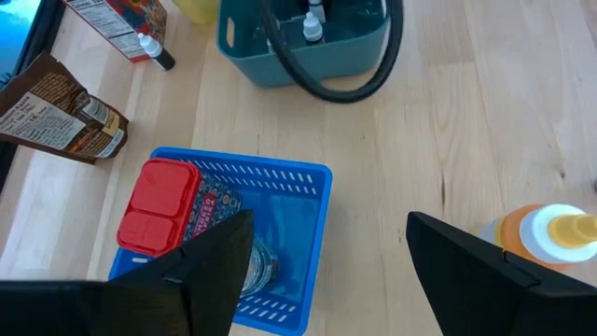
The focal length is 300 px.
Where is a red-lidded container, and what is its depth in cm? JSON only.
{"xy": [154, 222], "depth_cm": 19.9}
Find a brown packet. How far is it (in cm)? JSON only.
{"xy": [57, 120], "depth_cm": 27.2}
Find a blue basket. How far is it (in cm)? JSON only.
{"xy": [283, 187], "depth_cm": 25.6}
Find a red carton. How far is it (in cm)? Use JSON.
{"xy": [121, 18], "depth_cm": 30.9}
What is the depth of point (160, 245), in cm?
19.3
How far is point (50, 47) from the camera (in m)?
0.414
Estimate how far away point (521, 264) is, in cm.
6.6
